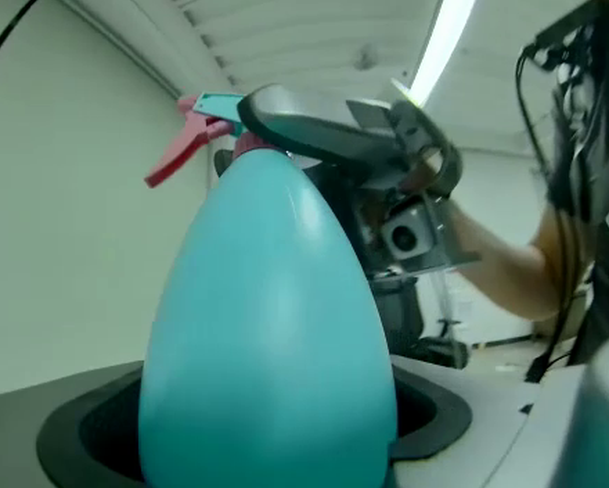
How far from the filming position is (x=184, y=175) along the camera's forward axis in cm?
147.1

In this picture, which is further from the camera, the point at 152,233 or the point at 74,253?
the point at 152,233

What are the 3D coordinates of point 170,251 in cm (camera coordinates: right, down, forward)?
(-93.4, 4.8, 127.9)

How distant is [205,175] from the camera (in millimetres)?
1777

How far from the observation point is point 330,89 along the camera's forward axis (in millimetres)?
1936

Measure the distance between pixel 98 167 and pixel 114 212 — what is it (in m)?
0.26

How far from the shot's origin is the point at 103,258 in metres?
0.76

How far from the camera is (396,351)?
1.40 metres

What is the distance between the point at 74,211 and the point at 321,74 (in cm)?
222.4

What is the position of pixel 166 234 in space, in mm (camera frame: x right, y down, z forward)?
(-947, -73, 1249)

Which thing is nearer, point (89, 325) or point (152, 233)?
point (89, 325)

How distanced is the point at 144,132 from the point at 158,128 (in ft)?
0.50

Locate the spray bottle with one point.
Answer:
[273,358]

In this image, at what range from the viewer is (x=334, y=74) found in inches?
68.09

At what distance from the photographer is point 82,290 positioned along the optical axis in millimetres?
623

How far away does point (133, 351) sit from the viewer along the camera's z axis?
0.87 m

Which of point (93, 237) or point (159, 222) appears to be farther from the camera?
point (159, 222)

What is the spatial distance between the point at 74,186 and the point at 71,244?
11.13 inches
